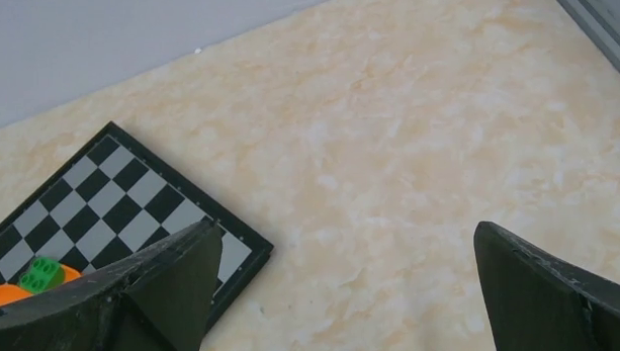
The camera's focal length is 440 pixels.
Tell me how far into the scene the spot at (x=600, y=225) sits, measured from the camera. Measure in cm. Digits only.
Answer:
31.9
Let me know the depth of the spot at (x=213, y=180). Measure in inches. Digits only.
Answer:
19.3
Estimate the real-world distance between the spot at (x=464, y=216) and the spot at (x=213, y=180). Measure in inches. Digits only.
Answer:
10.6
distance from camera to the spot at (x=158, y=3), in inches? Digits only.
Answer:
22.7
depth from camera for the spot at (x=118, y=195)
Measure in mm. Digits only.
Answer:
497
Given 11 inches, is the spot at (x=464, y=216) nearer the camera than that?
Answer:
nope
